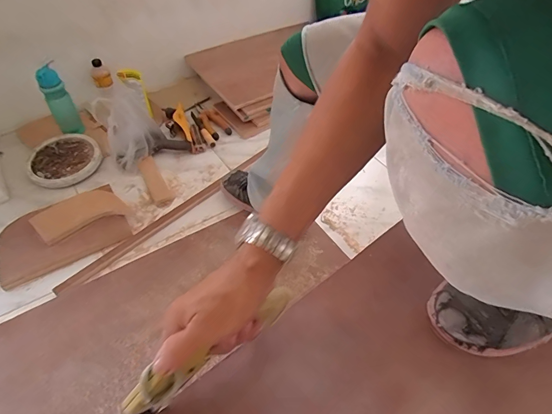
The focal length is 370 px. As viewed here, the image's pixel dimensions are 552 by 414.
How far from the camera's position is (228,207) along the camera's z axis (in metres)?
1.03

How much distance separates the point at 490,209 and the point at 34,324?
88.8cm

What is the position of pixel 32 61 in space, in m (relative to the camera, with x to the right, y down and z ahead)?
(-0.880, -0.524, 1.359)

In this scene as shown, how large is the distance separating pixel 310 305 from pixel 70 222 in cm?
74.2

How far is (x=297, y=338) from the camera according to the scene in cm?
43.8

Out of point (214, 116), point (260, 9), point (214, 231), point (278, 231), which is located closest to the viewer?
point (278, 231)

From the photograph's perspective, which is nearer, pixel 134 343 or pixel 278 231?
pixel 278 231

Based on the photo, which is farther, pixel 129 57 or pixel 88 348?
pixel 129 57

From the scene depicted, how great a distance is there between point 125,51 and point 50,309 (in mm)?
914

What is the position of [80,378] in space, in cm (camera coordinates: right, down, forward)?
(-37.0, 32.5, 70.7)

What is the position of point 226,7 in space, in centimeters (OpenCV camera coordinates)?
(-20.0, -80.2, 151.9)

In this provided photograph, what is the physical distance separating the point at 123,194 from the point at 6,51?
700 millimetres

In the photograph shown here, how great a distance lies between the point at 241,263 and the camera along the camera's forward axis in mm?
348

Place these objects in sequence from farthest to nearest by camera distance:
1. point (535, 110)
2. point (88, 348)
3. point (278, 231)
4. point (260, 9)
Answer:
point (260, 9) → point (88, 348) → point (278, 231) → point (535, 110)

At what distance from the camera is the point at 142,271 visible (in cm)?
87.2

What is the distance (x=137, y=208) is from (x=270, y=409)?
750 mm

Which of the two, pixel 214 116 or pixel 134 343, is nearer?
pixel 134 343

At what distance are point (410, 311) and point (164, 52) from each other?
4.373 ft

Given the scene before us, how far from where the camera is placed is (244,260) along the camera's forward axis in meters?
0.35

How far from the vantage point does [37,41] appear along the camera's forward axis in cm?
135.1

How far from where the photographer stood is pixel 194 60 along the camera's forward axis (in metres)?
1.28

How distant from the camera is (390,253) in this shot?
521mm

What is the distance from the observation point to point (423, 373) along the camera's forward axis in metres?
0.41
